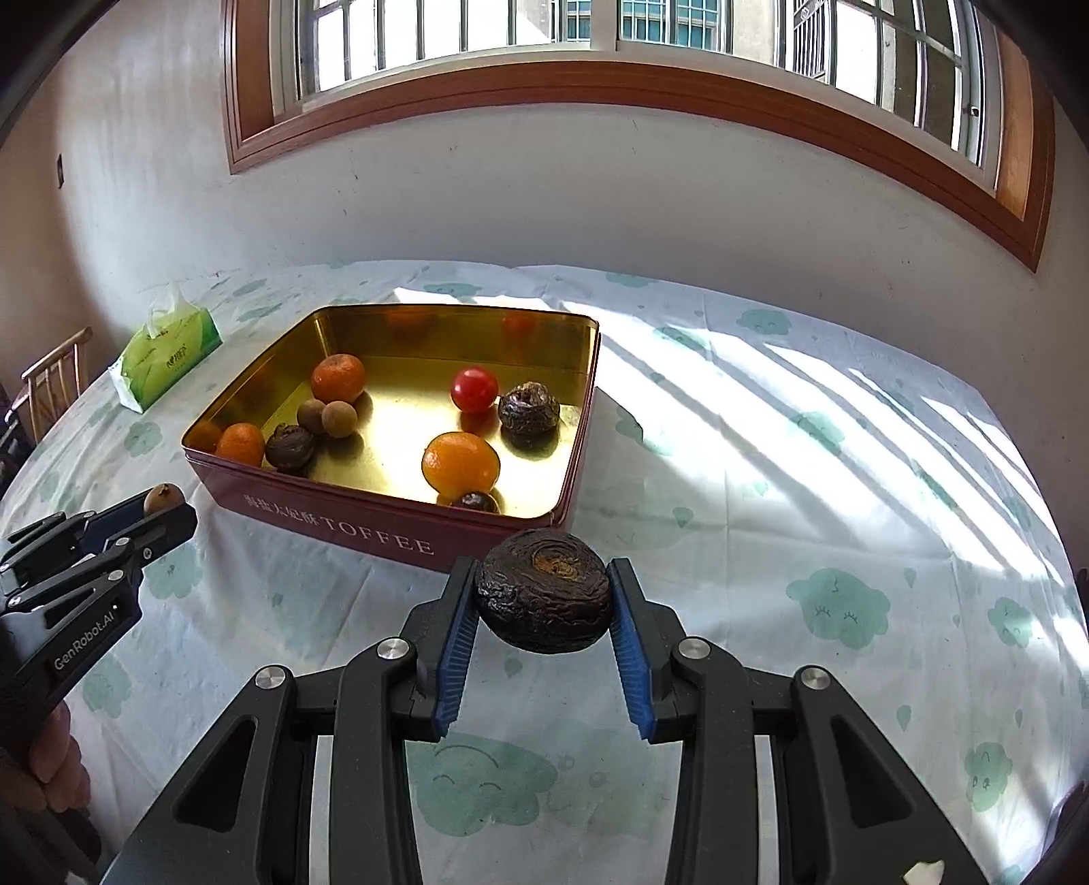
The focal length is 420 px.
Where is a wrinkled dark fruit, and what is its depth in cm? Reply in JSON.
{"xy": [542, 585], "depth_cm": 10.3}
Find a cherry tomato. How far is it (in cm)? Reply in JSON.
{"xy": [474, 389], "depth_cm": 25.8}
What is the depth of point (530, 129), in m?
0.45
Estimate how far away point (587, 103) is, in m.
0.40
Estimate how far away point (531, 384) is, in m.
0.25
